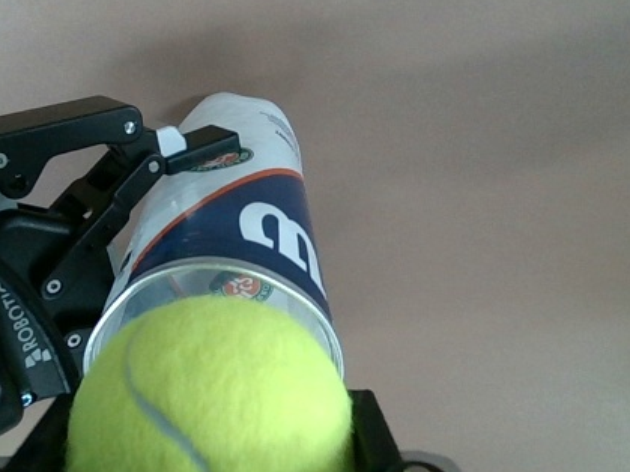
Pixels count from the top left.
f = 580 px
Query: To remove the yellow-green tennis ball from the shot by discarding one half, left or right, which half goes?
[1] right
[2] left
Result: 2
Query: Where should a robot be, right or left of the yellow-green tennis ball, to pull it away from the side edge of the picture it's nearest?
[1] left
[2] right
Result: 2
